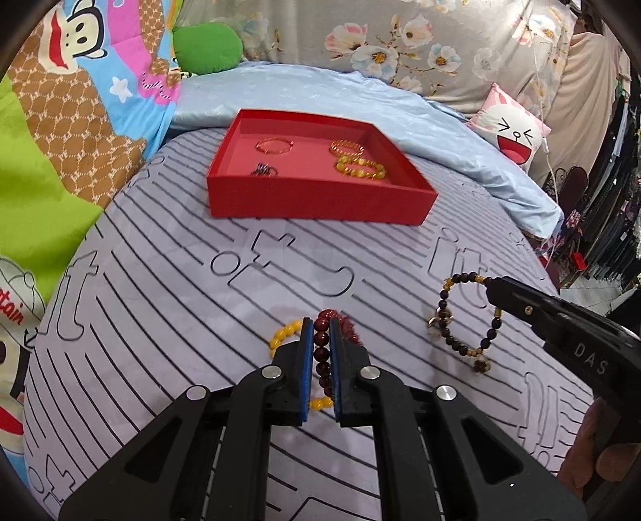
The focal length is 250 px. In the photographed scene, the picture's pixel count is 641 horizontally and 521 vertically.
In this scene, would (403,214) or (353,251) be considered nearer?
(353,251)

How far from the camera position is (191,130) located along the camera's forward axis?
371 millimetres

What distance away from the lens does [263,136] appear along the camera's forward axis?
373 mm

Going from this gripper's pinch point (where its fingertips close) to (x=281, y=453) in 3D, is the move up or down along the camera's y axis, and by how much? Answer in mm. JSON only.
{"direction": "down", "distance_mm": 81}

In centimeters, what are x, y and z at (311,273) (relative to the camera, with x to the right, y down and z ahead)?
(-0.8, 1.1, 20.7)

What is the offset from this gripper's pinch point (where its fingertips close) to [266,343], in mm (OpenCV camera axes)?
(-37, 22, 30)

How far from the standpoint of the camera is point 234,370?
0.143 m

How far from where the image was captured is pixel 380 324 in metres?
0.187

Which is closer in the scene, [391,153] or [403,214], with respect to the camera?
[403,214]

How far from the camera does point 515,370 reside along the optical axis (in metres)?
0.170

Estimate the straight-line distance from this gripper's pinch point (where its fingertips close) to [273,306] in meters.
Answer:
0.060

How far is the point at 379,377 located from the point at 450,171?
1.707 feet

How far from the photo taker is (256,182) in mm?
204

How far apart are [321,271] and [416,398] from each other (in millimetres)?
153

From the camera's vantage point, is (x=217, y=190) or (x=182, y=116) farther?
(x=182, y=116)

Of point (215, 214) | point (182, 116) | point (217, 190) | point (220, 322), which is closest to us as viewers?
point (220, 322)

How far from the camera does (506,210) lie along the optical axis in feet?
1.647

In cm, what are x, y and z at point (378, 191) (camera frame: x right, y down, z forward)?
(5.7, -6.7, 23.1)

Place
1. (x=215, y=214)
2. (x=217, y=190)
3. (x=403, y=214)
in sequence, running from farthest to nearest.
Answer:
(x=403, y=214) > (x=215, y=214) > (x=217, y=190)

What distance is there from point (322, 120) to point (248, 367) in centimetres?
39.6

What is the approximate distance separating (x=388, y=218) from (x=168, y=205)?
9.63 inches

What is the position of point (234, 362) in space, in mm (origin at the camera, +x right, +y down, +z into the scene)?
(-57, 68, 146)

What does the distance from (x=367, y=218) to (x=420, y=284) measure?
3.53 inches

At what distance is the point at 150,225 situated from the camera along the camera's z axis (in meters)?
0.204

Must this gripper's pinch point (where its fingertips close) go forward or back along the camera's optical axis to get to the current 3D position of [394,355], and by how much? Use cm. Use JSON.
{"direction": "forward", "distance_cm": 4.1}

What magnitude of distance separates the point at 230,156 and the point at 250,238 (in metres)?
0.158

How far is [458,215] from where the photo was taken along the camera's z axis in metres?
0.327
